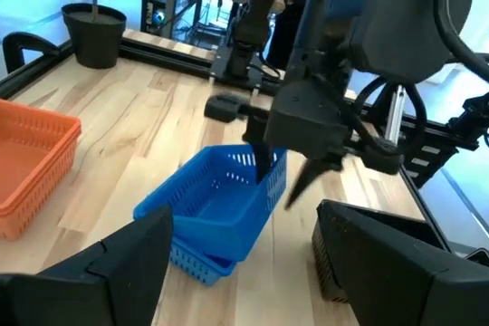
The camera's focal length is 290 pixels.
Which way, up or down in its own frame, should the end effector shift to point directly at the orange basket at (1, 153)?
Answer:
Down
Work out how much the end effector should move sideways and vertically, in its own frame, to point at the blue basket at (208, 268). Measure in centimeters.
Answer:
2.1 cm left, 13.0 cm down
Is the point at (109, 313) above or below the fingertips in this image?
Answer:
Below
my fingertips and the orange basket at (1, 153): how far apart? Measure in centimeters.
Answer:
Roughly 39.1 cm
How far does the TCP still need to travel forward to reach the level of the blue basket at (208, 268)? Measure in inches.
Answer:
Roughly 5.1 in
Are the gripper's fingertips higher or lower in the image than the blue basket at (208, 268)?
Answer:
Higher
